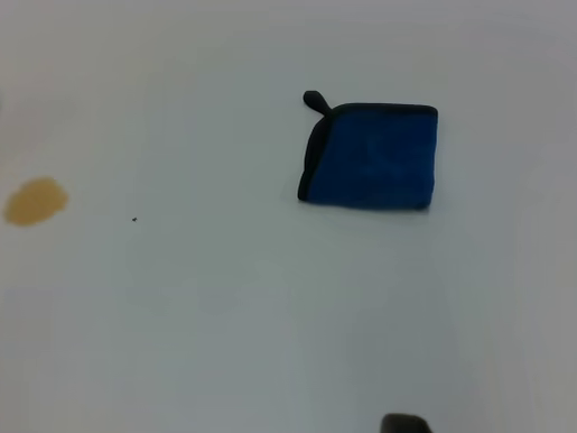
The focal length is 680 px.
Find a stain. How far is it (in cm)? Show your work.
Position in the image: (40, 196)
Opposite edges: (5, 216), (62, 187)
Apparent span = √((62 − 5)² + (216 − 187)²) = 64 px
Real span ≈ 5.6 cm
Depth = focal length × real span / apparent span = 680 × 5.6 / 64 = 59.5 cm
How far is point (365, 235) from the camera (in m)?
0.575
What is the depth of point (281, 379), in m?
0.510
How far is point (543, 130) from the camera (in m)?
0.622
